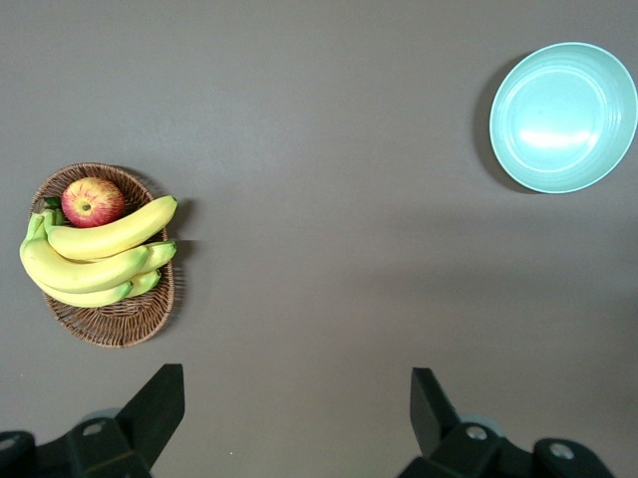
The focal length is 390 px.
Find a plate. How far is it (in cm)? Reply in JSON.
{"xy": [564, 117], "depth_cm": 53.8}
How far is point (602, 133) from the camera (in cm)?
53.8
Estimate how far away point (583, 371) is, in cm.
60.9
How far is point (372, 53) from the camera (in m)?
0.54
